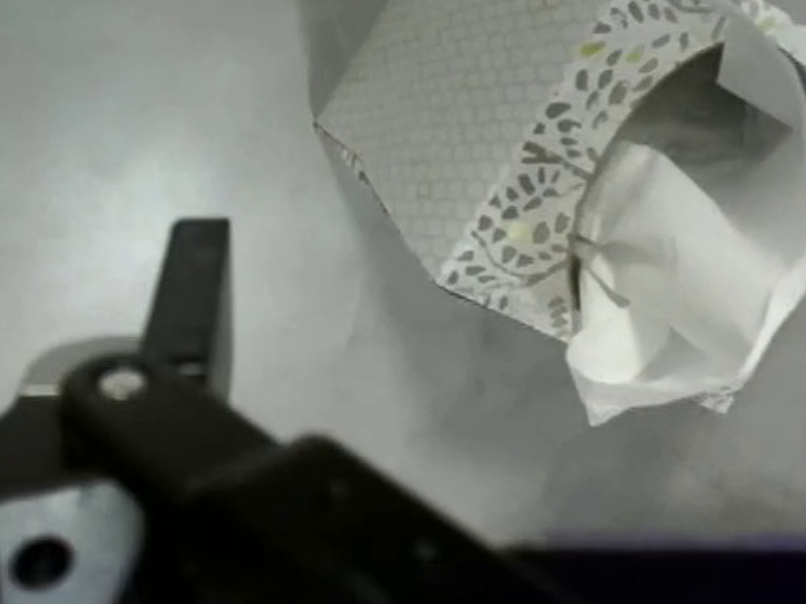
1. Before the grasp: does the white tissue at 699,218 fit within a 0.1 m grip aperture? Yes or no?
yes
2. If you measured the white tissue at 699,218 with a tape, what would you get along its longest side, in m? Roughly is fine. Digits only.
0.11
